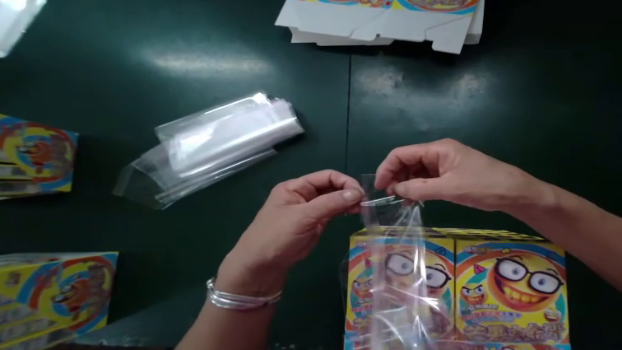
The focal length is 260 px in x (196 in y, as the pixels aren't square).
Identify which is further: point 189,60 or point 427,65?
point 189,60

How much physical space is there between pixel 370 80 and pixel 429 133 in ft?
0.541

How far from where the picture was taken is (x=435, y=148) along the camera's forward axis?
0.590ft

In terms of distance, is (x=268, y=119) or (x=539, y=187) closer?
(x=539, y=187)

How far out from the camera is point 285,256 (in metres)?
0.206

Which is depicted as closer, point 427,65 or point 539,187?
point 539,187

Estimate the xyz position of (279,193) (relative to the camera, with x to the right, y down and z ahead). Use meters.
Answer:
(-0.023, 0.019, 0.221)

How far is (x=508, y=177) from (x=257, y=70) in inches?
20.65

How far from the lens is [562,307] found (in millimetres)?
180

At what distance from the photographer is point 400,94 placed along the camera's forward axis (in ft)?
1.405

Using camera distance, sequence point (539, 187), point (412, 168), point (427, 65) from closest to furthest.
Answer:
point (539, 187) < point (412, 168) < point (427, 65)

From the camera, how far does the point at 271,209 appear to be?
212 mm

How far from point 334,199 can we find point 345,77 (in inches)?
14.92

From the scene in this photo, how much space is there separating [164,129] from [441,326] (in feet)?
1.861

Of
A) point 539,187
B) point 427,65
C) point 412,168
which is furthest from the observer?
point 427,65

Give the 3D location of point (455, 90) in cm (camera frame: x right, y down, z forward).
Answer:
(24.4, -19.5, 39.9)

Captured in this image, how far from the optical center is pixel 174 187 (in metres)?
0.521

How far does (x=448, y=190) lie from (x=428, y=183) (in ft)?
0.053

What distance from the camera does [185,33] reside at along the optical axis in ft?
1.980

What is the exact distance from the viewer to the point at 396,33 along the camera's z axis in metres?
0.429

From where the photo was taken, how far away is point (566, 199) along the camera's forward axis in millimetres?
140

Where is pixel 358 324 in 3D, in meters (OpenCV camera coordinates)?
(0.045, 0.190, 0.242)

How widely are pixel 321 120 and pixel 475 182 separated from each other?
353 mm
